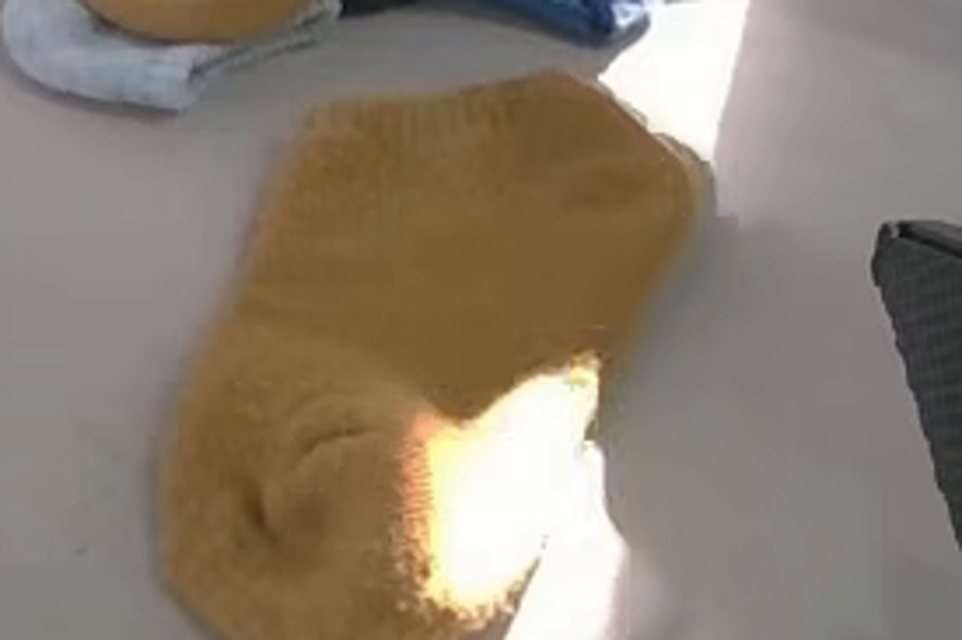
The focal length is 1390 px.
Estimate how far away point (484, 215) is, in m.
0.323
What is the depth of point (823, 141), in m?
0.380
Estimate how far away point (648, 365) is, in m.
0.298
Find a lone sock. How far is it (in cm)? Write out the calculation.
Pixel: (414, 351)
Endpoints: (233, 285), (581, 448)
Apparent size = sqrt((581 - 233)**2 + (448 - 285)**2) = 384 px
True size ~ 8.0 cm
Distance from the camera = focal length * true size / apparent size = 1390 * 8.0 / 384 = 29.0 cm
